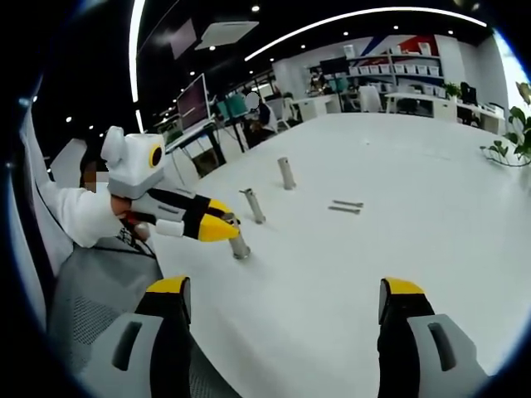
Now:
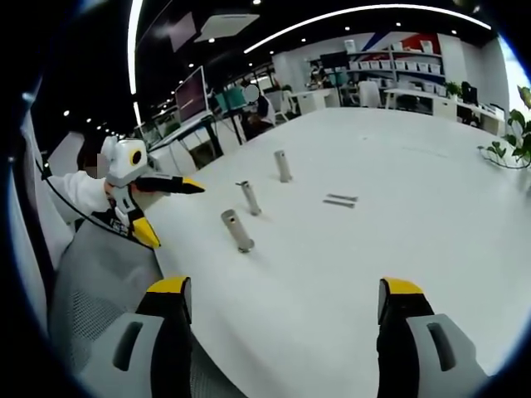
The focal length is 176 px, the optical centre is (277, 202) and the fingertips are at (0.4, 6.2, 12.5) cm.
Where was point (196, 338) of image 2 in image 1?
[195, 341]
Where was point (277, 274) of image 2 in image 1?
[281, 282]
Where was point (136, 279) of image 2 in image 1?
[139, 288]
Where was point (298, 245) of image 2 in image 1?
[303, 253]
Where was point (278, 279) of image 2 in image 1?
[282, 287]
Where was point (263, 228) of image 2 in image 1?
[267, 235]
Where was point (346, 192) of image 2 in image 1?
[351, 198]
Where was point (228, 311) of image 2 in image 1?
[230, 318]
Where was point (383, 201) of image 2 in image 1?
[388, 206]
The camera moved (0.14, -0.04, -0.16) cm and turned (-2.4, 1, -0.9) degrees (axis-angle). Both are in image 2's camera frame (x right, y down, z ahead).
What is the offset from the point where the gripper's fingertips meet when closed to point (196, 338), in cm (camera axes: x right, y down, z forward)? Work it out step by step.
In image 1: (195, 341)
Lens distortion: too large to triangulate
Depth: about 13.6 cm
Right of the camera: about -9.1 cm
Down from the camera: about 15.4 cm
Offset = (right, down, depth) - fingertips = (-9.1, 15.4, 13.6) - (0.4, 6.2, 12.5) = (-9.5, 9.2, 1.1) cm
Between the fingers? no
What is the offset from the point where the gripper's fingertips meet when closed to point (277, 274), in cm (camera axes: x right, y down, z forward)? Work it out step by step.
In image 1: (281, 282)
Lens distortion: small
With the camera's turn undone = (281, 282) rotated by (2.4, -1, 0.9) degrees = (277, 273)
Disparity in y = 273 - 274 = -1 px, too small to triangulate
Depth: about 20.0 cm
Right of the camera: about 0.0 cm
Down from the camera: about 8.8 cm
Offset = (right, down, depth) - fingertips = (0.0, 8.8, 20.0) - (0.4, 6.2, 12.5) = (-0.4, 2.6, 7.5) cm
Between the fingers? no
